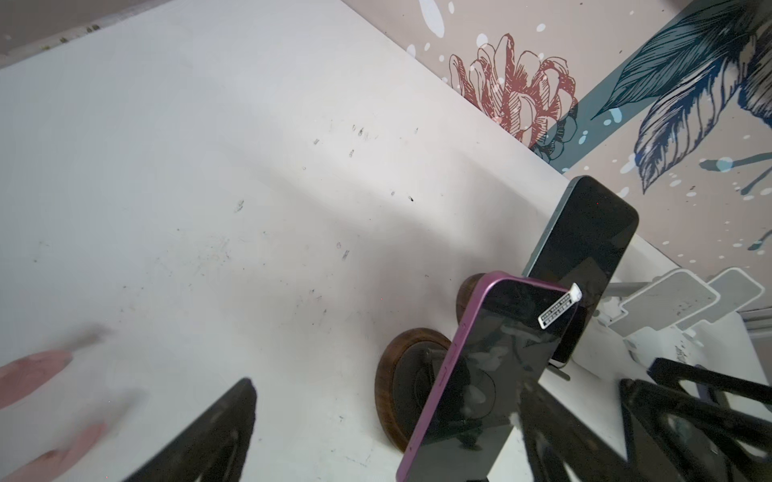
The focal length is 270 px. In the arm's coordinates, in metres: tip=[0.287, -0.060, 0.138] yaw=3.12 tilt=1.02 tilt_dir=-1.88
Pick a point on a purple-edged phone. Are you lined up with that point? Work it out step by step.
Purple-edged phone: at (502, 347)
Spot straight below the gripper: (306, 392)
Gap right in the picture ≈ 0.084 m
Gap up in the picture ≈ 0.020 m
Picture right, in the arm's axes = (cos(yaw), sin(yaw)) = (cos(3.12), sin(3.12)) = (-1.000, 0.022)
Picture up, in the arm's axes = (-sin(yaw), cos(yaw)) = (-0.022, -1.000)
Move = gap right × picture right + gap up × picture up = 0.084 × (-1.000, 0.022) + 0.020 × (-0.022, -1.000) = (-0.084, -0.018) m
Target = tip + move = (0.287, -0.060) + (-0.084, -0.018) = (0.203, -0.078) m
Length of the move = √((-0.084)² + (-0.018)²) = 0.086 m
Lined up (within 0.02 m)? 0.086 ≥ 0.02, so no
